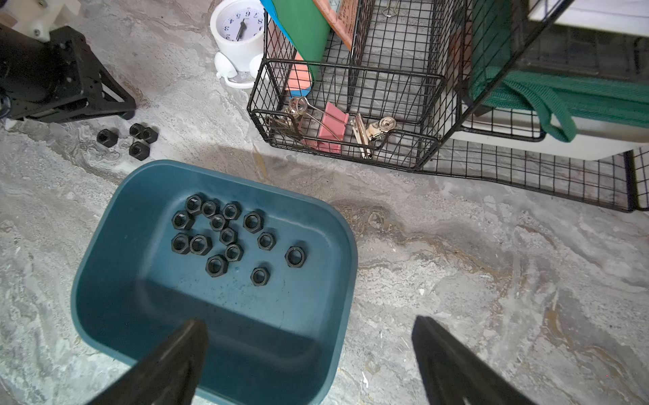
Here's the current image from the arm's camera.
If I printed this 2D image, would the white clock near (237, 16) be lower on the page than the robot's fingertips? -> No.
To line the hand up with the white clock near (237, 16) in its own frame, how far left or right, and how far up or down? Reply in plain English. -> The sideways and vertical offset from the gripper's axis to the white clock near (237, 16) is 10.8 centimeters left and 16.2 centimeters up.
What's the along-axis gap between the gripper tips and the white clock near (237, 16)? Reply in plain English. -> The gripper's remaining advance to be level with the white clock near (237, 16) is 33.1 centimeters.
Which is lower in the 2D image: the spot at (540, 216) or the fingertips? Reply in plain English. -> The fingertips are lower in the 2D image.
